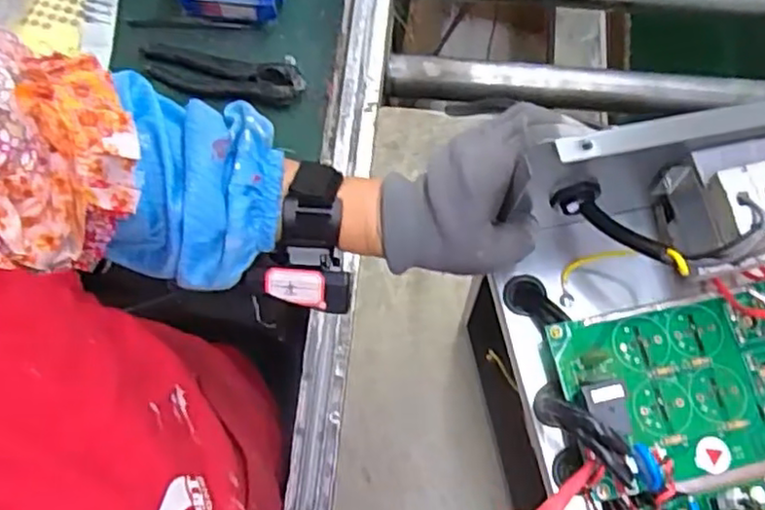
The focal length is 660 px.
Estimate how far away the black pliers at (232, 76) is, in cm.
67.8
